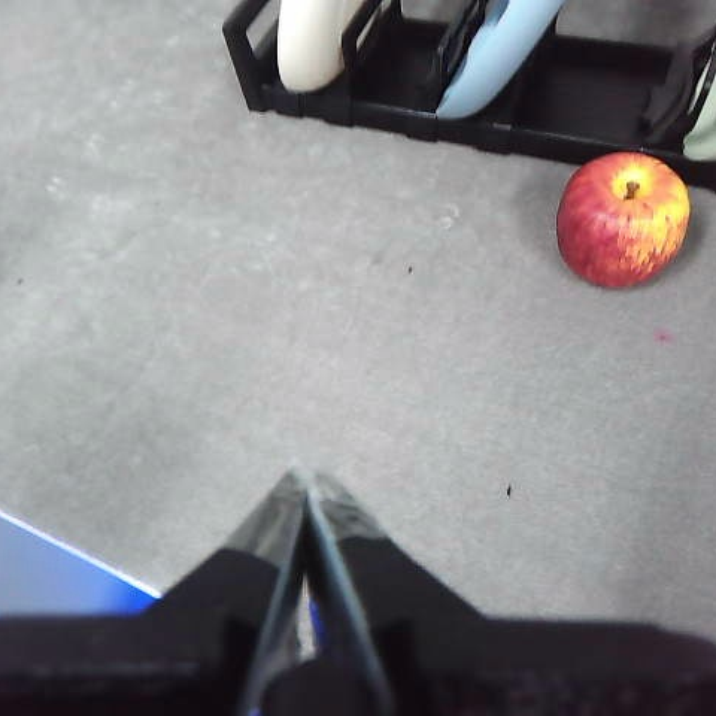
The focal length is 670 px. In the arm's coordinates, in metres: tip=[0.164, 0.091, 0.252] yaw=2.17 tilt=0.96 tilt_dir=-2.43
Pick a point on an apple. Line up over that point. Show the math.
Apple: pixel (625, 202)
Going straight down, the gripper lands at: (378, 672)
Offset right in the image ≈ 0.151 m
Offset up in the image ≈ 0.225 m
Image right, in the arm's axes = (cos(yaw), sin(yaw)) = (cos(2.17), sin(2.17)) = (-0.564, 0.826)
Image up, in the arm's axes = (-sin(yaw), cos(yaw)) = (-0.826, -0.564)
Move = offset right × image right + offset up × image up = 0.151 × (-0.564, 0.826) + 0.225 × (-0.826, -0.564) = (-0.271, -0.002) m
Goal = tip + move = (0.164, 0.091) + (-0.271, -0.002) = (-0.107, 0.089) m
Length of the move = √((-0.271)² + (-0.002)²) = 0.271 m
Lined up already (within 0.02 m)? 0.271 ≥ 0.02, so no
